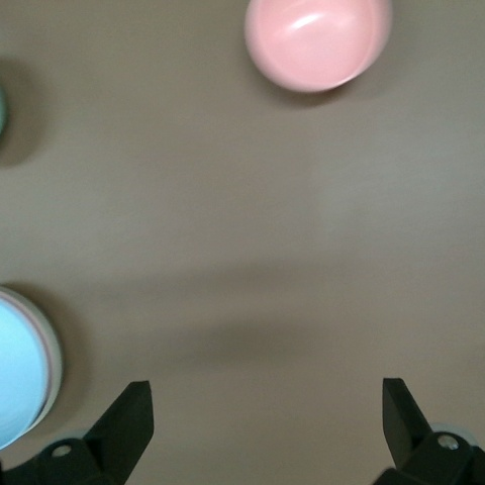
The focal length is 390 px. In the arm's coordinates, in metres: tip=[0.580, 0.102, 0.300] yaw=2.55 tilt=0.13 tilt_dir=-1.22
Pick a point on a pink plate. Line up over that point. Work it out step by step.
Pink plate: at (307, 44)
Where the gripper would land: (307, 284)
Error right in the image ≈ 0.005 m
Error up in the image ≈ 0.262 m
Image right, in the arm's axes = (cos(yaw), sin(yaw)) = (cos(2.55), sin(2.55)) = (-0.830, 0.558)
Image up, in the arm's axes = (-sin(yaw), cos(yaw)) = (-0.558, -0.830)
Move = error right * image right + error up * image up = 0.005 * (-0.830, 0.558) + 0.262 * (-0.558, -0.830) = (-0.150, -0.215) m
Target = tip + move = (0.580, 0.102) + (-0.150, -0.215) = (0.430, -0.113) m
Distance to move = sqrt((-0.150)^2 + (-0.215)^2) = 0.262 m
Lined up before the move (within 0.02 m)? 0.262 >= 0.02, so no
